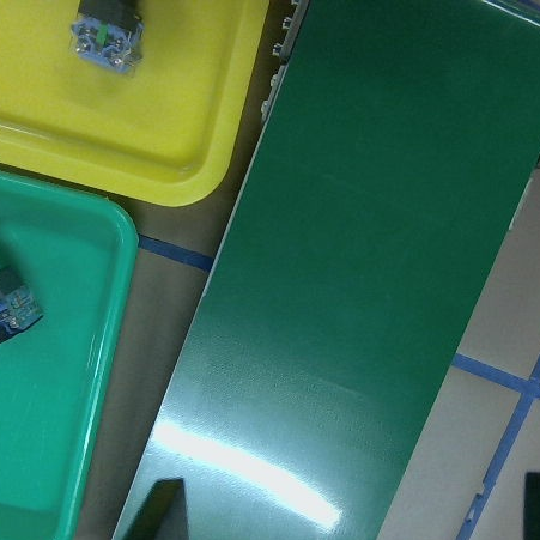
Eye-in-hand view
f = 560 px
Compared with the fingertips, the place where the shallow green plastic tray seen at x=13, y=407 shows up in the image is higher.
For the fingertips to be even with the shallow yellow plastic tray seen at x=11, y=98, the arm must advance 21.3cm.
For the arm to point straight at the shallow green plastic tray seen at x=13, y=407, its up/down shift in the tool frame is 5.0cm down.
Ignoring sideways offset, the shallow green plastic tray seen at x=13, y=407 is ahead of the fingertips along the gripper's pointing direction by 21.9cm.
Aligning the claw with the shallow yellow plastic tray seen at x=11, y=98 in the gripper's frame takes 20.4cm left and 15.6cm up.
